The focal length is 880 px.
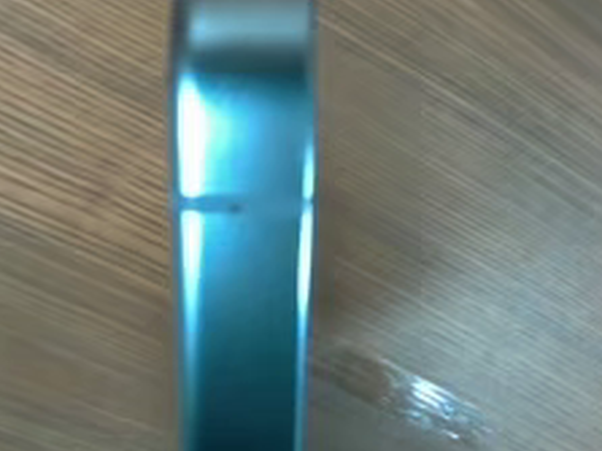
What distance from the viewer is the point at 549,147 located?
13.13 inches

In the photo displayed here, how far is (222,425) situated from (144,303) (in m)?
0.237

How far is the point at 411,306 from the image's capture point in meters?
0.333

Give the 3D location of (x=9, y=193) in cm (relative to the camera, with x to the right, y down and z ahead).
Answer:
(-9.1, -1.0, 26.9)

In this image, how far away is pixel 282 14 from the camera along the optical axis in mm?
57

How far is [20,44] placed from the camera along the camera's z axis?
0.846 ft

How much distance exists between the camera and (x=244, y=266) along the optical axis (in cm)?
6.1

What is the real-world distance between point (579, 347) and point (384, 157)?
0.126 meters

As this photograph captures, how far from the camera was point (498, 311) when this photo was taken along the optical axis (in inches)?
13.70

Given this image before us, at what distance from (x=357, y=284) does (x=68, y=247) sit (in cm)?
10.6

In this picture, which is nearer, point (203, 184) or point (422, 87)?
point (203, 184)

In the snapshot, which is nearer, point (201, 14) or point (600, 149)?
point (201, 14)

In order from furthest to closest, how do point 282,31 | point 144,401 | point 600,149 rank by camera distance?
point 600,149
point 144,401
point 282,31

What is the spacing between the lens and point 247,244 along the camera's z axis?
60 millimetres

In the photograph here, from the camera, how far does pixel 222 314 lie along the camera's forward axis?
0.062 metres

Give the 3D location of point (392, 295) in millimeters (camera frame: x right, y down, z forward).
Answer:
(34, 26, 329)

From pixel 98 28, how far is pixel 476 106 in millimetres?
137

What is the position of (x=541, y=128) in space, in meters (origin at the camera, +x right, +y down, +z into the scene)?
(0.089, -0.036, 0.330)

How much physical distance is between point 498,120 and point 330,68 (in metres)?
0.069

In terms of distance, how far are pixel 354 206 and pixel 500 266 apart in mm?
68

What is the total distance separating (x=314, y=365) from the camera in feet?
1.070

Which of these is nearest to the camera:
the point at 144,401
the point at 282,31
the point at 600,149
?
the point at 282,31
